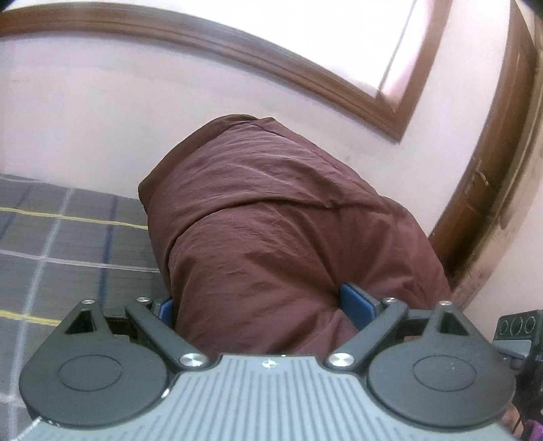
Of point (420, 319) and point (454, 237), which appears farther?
point (454, 237)

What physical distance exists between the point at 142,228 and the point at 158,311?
1.283 ft

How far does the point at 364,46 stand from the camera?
19.32 inches

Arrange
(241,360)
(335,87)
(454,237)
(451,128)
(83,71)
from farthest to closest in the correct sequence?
(454,237)
(451,128)
(335,87)
(83,71)
(241,360)

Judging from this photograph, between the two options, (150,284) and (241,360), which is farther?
(150,284)

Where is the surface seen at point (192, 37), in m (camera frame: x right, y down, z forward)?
(-0.133, -0.336, 0.327)

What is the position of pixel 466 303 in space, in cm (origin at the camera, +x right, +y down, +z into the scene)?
(135.4, 48.6, 130.1)

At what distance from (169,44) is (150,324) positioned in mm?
450

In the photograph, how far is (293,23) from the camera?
40.7 cm

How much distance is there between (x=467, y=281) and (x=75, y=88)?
180.0 cm

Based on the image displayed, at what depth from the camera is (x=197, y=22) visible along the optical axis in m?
0.311

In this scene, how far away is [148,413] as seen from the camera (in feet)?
0.134

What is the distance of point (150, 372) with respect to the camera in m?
0.054

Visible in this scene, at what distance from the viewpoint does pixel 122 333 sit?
84 mm

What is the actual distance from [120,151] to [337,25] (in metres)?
0.559

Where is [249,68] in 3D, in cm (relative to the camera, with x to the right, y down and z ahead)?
(-3.8, -30.7, 40.4)

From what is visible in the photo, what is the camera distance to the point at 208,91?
40.3 cm

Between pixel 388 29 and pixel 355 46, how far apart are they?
14.8 centimetres

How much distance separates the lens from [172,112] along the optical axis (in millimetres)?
399

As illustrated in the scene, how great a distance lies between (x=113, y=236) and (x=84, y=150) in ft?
0.572

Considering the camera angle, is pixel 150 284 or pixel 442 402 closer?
pixel 442 402

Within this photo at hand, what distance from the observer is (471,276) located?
1.112 m

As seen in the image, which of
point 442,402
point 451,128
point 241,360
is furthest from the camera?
point 451,128
